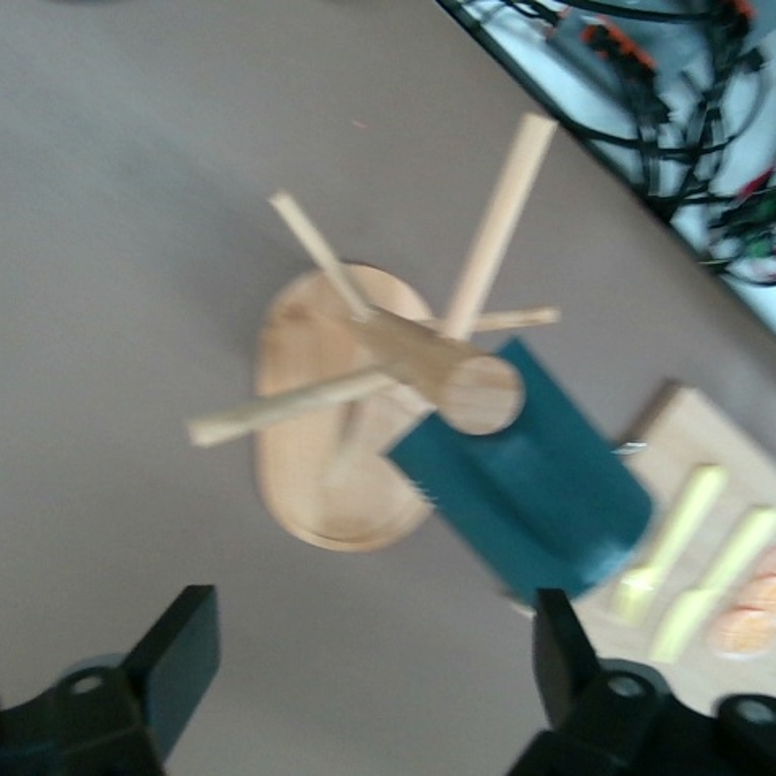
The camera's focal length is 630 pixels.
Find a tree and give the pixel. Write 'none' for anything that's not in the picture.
(477, 393)
